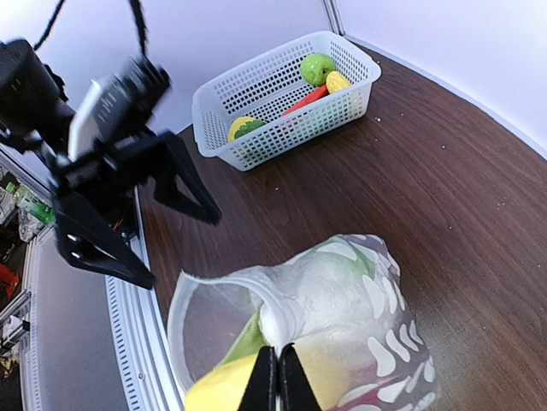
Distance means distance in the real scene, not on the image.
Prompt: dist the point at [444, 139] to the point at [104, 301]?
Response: 73.3 centimeters

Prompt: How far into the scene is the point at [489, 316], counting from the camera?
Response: 28.1 centimeters

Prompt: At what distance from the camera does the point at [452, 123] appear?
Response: 45.5 centimeters

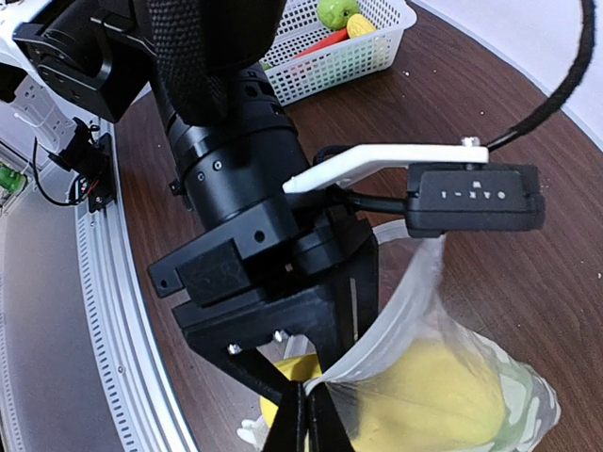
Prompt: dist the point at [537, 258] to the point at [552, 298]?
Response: 5.1 centimeters

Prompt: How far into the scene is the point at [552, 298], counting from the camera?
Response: 28.8 centimeters

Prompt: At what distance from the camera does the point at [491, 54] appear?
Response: 44.4 centimeters

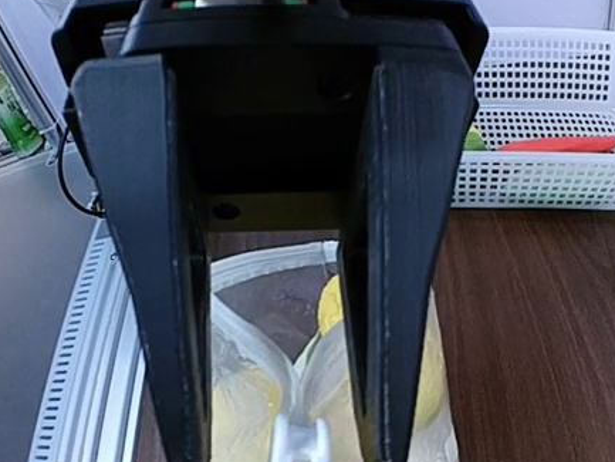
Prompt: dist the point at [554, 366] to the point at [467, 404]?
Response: 8.3 centimeters

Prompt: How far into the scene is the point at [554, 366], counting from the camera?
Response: 36.0 centimeters

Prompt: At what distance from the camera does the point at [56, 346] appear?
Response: 49.4 centimeters

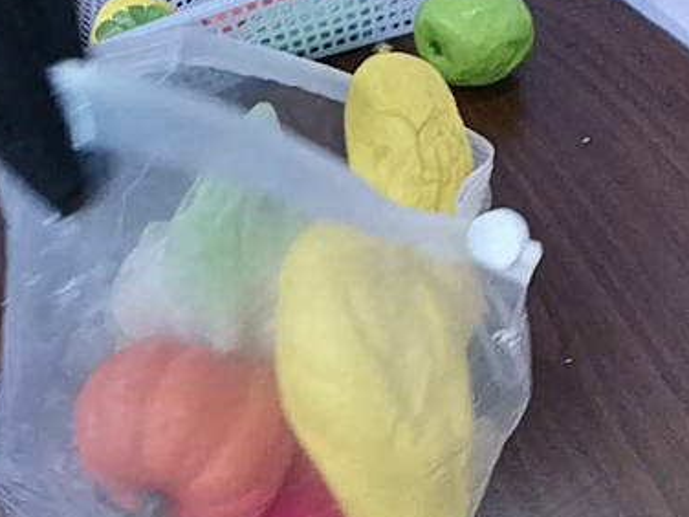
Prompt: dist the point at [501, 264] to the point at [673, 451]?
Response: 19.8 centimeters

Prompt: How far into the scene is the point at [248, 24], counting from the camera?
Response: 39.8 centimeters

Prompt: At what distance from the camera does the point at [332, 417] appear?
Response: 16.3 centimeters

